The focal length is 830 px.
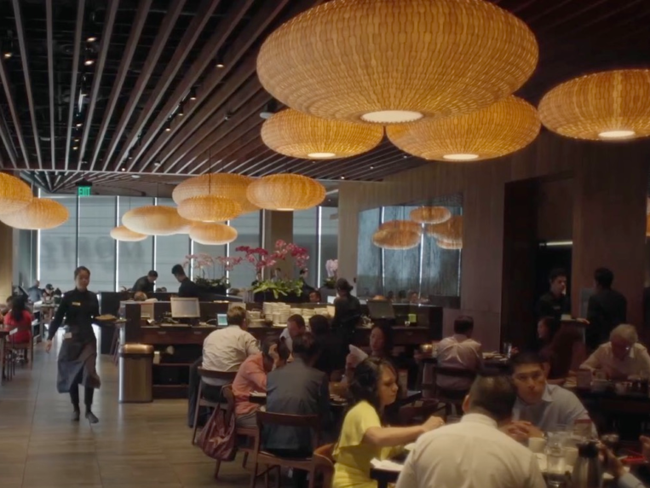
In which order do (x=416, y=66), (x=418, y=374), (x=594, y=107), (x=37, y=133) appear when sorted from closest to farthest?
(x=416, y=66) < (x=594, y=107) < (x=418, y=374) < (x=37, y=133)

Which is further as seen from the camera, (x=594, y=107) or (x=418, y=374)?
(x=418, y=374)

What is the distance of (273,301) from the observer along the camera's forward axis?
1124 cm

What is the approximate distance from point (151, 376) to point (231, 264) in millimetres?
3586

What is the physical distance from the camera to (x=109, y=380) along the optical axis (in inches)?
482

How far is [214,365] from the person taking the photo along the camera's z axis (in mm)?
8034

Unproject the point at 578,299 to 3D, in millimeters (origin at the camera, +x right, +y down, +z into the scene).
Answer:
(3056, 675, 10129)

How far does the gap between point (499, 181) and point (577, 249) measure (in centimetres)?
268

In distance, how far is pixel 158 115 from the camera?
36.2 ft

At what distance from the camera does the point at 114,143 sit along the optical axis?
43.2ft

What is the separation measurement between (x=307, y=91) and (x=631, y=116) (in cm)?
275

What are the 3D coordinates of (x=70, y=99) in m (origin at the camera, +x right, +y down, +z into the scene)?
(-3.18, -1.81, 10.23)

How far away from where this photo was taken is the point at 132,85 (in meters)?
10.5

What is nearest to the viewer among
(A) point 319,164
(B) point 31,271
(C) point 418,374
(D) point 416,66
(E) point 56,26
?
(D) point 416,66

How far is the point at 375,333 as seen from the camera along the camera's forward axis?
7.52 metres

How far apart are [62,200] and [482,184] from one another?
1673 cm

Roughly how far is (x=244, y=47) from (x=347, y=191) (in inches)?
495

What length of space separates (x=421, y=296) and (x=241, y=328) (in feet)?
24.4

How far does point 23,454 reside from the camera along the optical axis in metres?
7.32

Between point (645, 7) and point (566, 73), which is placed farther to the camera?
point (566, 73)

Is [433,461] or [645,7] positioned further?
[645,7]

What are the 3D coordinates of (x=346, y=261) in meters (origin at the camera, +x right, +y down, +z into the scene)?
(0.51, 0.42, 19.91)

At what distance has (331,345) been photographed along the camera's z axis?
7.65 meters
